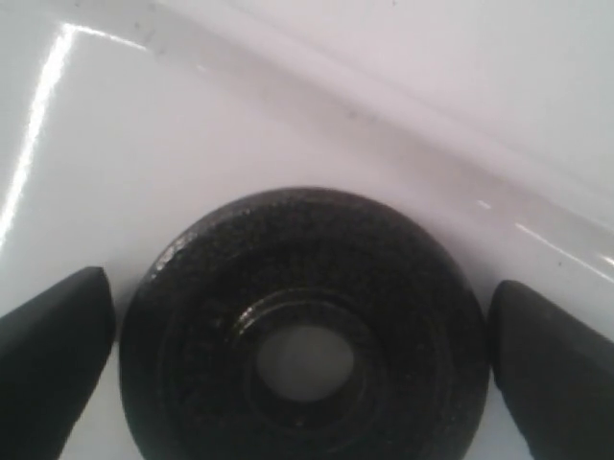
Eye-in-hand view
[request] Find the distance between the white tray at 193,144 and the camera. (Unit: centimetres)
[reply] 11.9 centimetres
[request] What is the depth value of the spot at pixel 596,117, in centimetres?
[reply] 12.0 centimetres
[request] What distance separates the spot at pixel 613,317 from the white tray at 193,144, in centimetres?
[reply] 11.6 centimetres
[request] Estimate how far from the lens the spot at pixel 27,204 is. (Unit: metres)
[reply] 0.118 metres
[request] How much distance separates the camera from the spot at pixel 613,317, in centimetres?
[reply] 12.2 centimetres
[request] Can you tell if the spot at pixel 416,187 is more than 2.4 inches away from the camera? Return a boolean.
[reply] true
